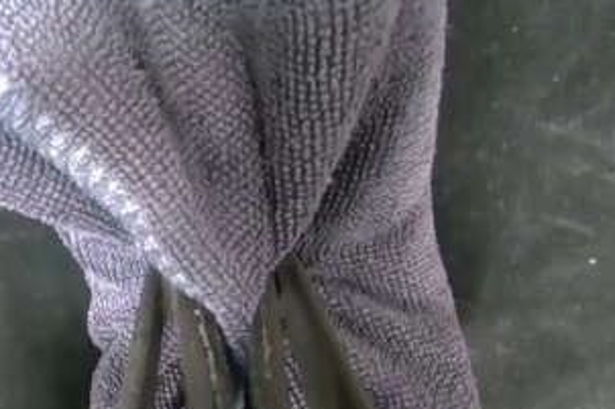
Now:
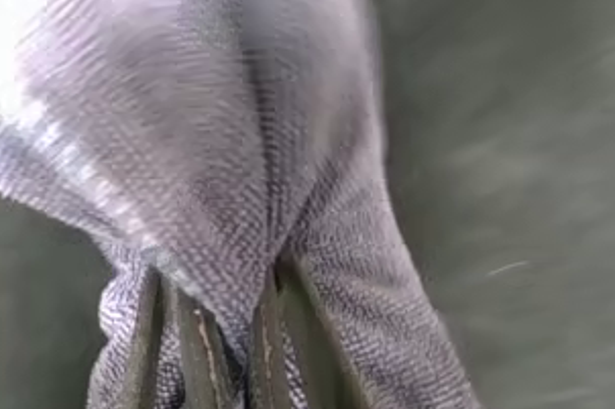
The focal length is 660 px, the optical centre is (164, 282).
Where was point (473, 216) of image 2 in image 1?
[555, 201]
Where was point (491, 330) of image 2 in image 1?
[562, 332]
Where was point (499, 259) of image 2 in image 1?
[581, 252]
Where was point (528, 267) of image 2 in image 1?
[614, 262]
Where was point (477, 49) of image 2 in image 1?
out of view
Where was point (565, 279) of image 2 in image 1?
out of view
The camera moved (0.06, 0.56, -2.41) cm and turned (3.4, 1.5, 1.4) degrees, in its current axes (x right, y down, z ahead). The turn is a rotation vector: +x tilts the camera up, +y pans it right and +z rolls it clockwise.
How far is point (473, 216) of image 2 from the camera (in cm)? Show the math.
In image 1: (555, 201)
Lens distortion: small
Corrected for the turn = (555, 201) rotated by (-3.4, -1.5, -1.4) degrees = (528, 232)
Disparity in x = 528 − 473 = 55 px
Pixels from centre = 528 − 164 = 364 px
Depth = (focal length × move right − pixels from centre × move ahead) / disparity = (660 × 0.06 − 364 × (-2.41)) / 55 = (39.6 − (-877.24)) / 55 = 916.84 / 55 = 16.7 cm
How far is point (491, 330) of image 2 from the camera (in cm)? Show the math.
In image 1: (562, 332)
Lens distortion: small
Corrected for the turn = (562, 332) rotated by (-3.4, -1.5, -1.4) degrees = (543, 361)
Disparity in x = 543 − 491 = 52 px
Pixels from centre = 543 − 164 = 379 px
Depth = (focal length × move right − pixels from centre × move ahead) / disparity = (660 × 0.06 − 379 × (-2.41)) / 52 = (39.6 − (-913.39)) / 52 = 952.99 / 52 = 18.3 cm
